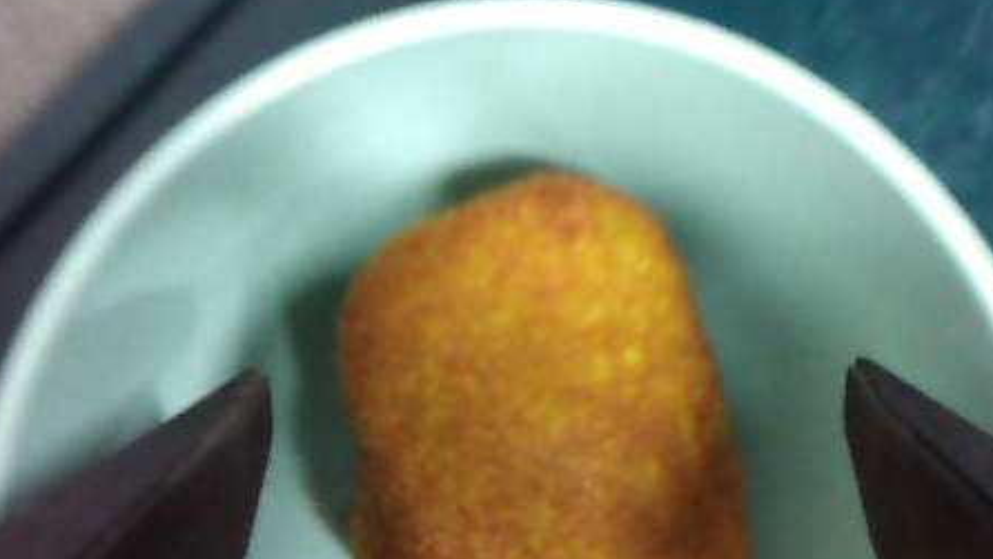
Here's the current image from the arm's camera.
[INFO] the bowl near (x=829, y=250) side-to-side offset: right by 3.8 cm
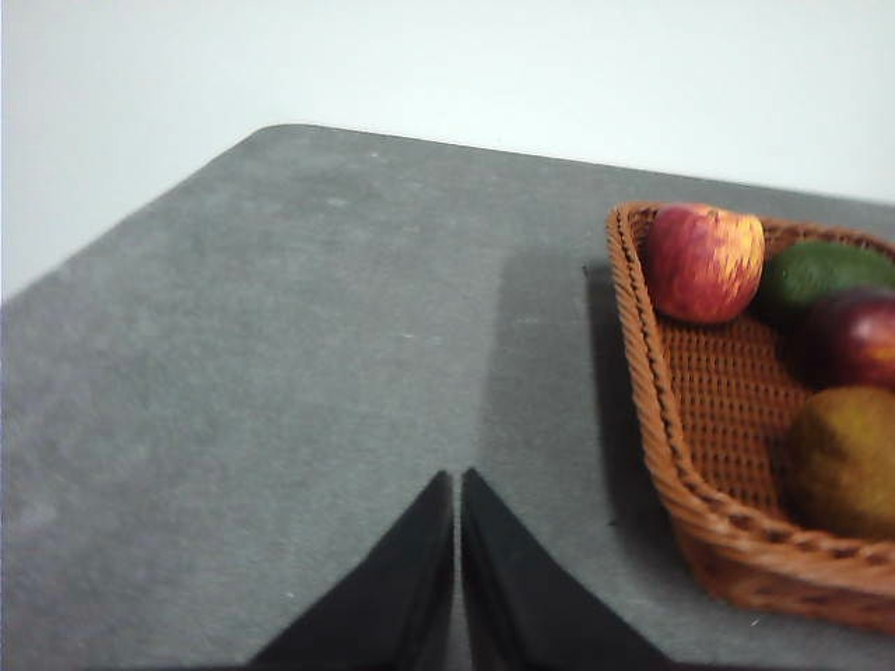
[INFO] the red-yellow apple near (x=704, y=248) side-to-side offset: right by 13.8 cm
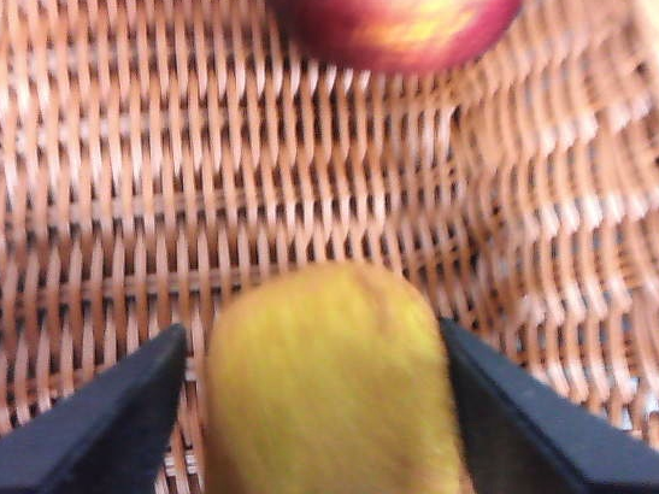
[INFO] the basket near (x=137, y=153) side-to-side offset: left by 5.0 cm
